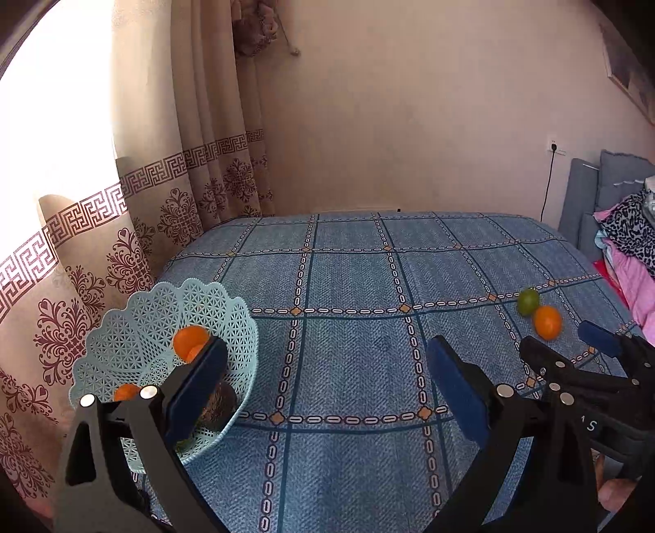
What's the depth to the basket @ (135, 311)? About 9.3 in
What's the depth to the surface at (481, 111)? About 32.1 in
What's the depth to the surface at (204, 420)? About 5.8 in
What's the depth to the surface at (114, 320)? About 8.4 in
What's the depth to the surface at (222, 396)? About 6.2 in
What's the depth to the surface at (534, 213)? About 40.8 in
